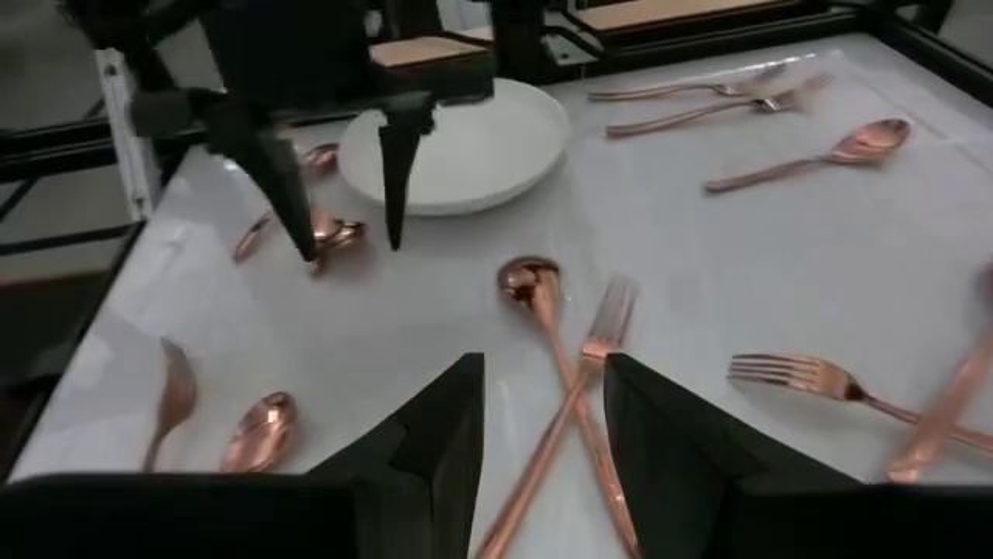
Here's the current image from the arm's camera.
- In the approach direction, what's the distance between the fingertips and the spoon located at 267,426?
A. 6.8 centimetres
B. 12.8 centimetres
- B. 12.8 centimetres
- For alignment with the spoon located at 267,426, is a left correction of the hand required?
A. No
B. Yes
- B. Yes
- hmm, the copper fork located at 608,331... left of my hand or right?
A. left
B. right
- B. right
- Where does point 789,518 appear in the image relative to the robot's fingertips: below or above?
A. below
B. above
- A. below
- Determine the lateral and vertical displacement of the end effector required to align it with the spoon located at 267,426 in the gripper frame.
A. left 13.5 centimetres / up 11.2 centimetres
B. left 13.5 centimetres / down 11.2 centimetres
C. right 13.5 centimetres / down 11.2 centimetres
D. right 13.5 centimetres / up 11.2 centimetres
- B. left 13.5 centimetres / down 11.2 centimetres
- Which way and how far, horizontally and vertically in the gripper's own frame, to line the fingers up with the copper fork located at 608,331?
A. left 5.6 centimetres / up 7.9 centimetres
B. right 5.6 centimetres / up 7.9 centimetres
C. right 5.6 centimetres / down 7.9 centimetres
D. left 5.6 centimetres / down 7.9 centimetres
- C. right 5.6 centimetres / down 7.9 centimetres
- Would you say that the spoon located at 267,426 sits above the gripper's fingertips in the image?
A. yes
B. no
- B. no
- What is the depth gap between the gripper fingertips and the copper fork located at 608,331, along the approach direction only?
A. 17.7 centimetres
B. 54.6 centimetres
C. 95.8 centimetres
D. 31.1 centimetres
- A. 17.7 centimetres
